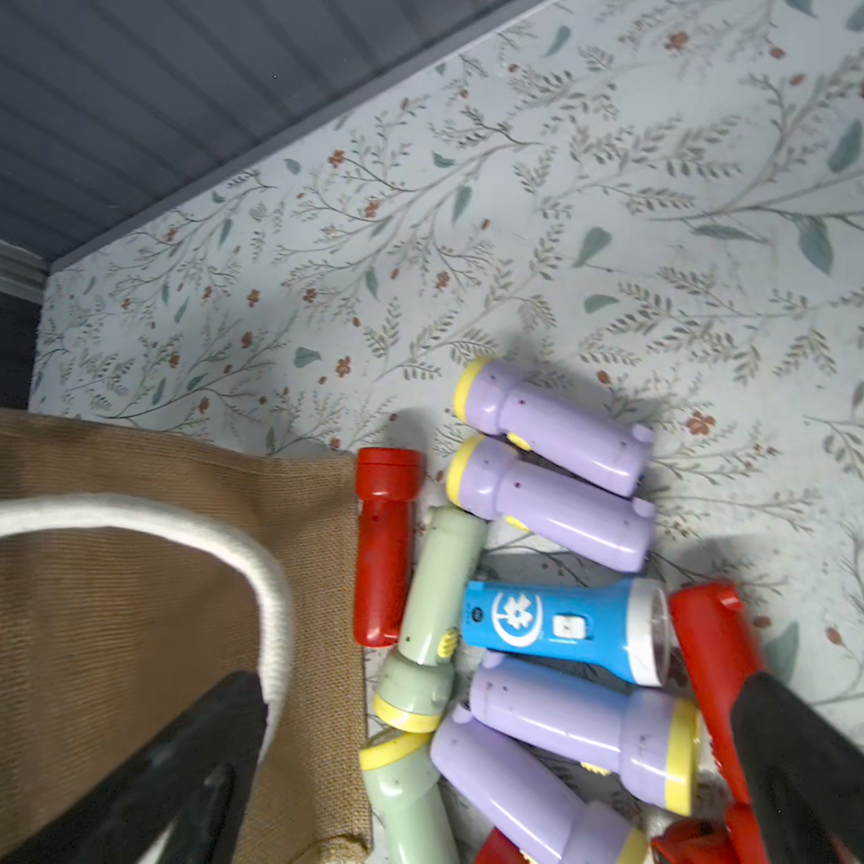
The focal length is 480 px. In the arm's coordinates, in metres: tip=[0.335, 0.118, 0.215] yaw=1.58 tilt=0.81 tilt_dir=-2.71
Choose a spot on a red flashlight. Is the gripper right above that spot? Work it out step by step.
Red flashlight: at (389, 469)
Spot straight below the gripper: (638, 618)
Gap right in the image ≈ -0.157 m
Gap up in the image ≈ 0.079 m
Image right, in the arm's axes = (cos(yaw), sin(yaw)) = (cos(1.58), sin(1.58)) = (-0.009, 1.000)
Image up, in the arm's axes = (-sin(yaw), cos(yaw)) = (-1.000, -0.009)
Move = gap right × image right + gap up × image up = -0.157 × (-0.009, 1.000) + 0.079 × (-1.000, -0.009) = (-0.078, -0.158) m
Goal = tip + move = (0.335, 0.118) + (-0.078, -0.158) = (0.257, -0.040) m
Distance to move = √((-0.078)² + (-0.158)²) = 0.176 m
Lined up (within 0.02 m)? 0.176 ≥ 0.02, so no
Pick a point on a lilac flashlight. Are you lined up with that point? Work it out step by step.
Lilac flashlight: at (504, 406)
Spot straight below the gripper: (638, 618)
Gap right in the image ≈ -0.074 m
Gap up in the image ≈ 0.110 m
Image right, in the arm's axes = (cos(yaw), sin(yaw)) = (cos(1.58), sin(1.58)) = (-0.009, 1.000)
Image up, in the arm's axes = (-sin(yaw), cos(yaw)) = (-1.000, -0.009)
Move = gap right × image right + gap up × image up = -0.074 × (-0.009, 1.000) + 0.110 × (-1.000, -0.009) = (-0.109, -0.075) m
Goal = tip + move = (0.335, 0.118) + (-0.109, -0.075) = (0.226, 0.043) m
Distance to move = √((-0.109)² + (-0.075)²) = 0.132 m
Lined up (within 0.02 m)? 0.132 ≥ 0.02, so no
